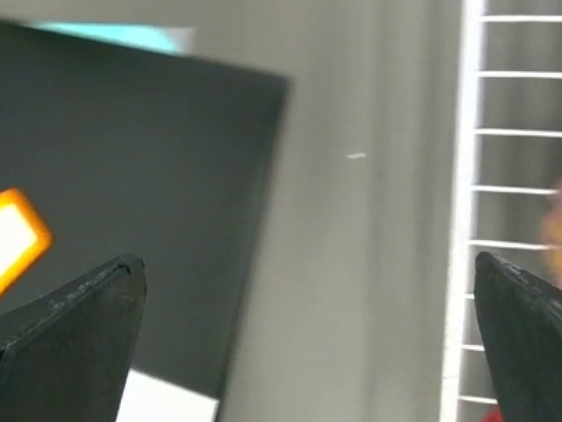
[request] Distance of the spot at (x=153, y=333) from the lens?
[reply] Close to 36.5cm.
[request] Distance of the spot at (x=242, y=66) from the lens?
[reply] Close to 34.0cm.
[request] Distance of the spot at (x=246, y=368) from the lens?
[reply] Close to 36.1cm.
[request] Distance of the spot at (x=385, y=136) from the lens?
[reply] Close to 32.0cm.
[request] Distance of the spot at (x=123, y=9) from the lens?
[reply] Close to 36.0cm.
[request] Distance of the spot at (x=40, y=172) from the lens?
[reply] Close to 38.2cm.
